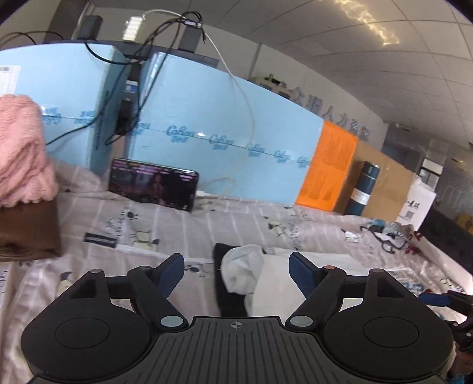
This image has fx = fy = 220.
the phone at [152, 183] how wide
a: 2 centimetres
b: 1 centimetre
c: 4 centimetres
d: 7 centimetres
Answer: d: 7 centimetres
